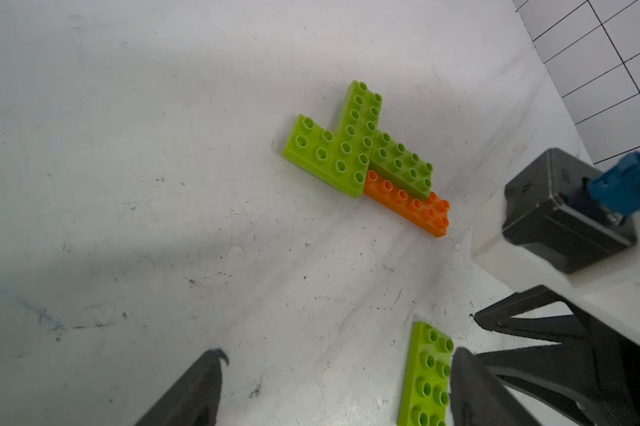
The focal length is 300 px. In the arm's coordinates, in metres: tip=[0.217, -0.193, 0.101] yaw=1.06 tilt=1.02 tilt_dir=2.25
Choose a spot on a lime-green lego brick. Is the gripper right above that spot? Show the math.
Lime-green lego brick: at (424, 404)
Going straight down, the gripper lands at: (238, 351)
Offset right in the image ≈ 0.124 m
Offset up in the image ≈ -0.030 m
Image right, in the arm's axes = (cos(yaw), sin(yaw)) = (cos(1.06), sin(1.06)) = (0.489, 0.872)
Image up, in the arm's axes = (-sin(yaw), cos(yaw)) = (-0.872, 0.489)
Move = offset right × image right + offset up × image up = 0.124 × (0.489, 0.872) + (-0.030) × (-0.872, 0.489) = (0.087, 0.093) m
New position = tip + move = (0.217, -0.193) + (0.087, 0.093) = (0.304, -0.100) m
Distance to move = √(0.087² + 0.093²) = 0.127 m
Lined up (within 0.02 m)? 0.127 ≥ 0.02, so no
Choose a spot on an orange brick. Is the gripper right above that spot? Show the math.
Orange brick: at (427, 213)
Going straight down, the gripper lands at: (238, 351)
Offset right in the image ≈ 0.144 m
Offset up in the image ≈ 0.095 m
Image right, in the arm's axes = (cos(yaw), sin(yaw)) = (cos(1.06), sin(1.06)) = (0.489, 0.872)
Image up, in the arm's axes = (-sin(yaw), cos(yaw)) = (-0.872, 0.489)
Move = offset right × image right + offset up × image up = 0.144 × (0.489, 0.872) + 0.095 × (-0.872, 0.489) = (-0.012, 0.172) m
New position = tip + move = (0.217, -0.193) + (-0.012, 0.172) = (0.205, -0.021) m
Distance to move = √((-0.012)² + 0.172²) = 0.172 m
Lined up (within 0.02 m)? 0.172 ≥ 0.02, so no
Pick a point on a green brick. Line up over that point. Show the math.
Green brick: at (394, 161)
Going straight down, the gripper lands at: (238, 351)
Offset right in the image ≈ 0.107 m
Offset up in the image ≈ 0.128 m
Image right, in the arm's axes = (cos(yaw), sin(yaw)) = (cos(1.06), sin(1.06)) = (0.489, 0.872)
Image up, in the arm's axes = (-sin(yaw), cos(yaw)) = (-0.872, 0.489)
Move = offset right × image right + offset up × image up = 0.107 × (0.489, 0.872) + 0.128 × (-0.872, 0.489) = (-0.059, 0.156) m
New position = tip + move = (0.217, -0.193) + (-0.059, 0.156) = (0.158, -0.037) m
Distance to move = √((-0.059)² + 0.156²) = 0.167 m
Lined up before the move (within 0.02 m)? 0.167 ≥ 0.02, so no
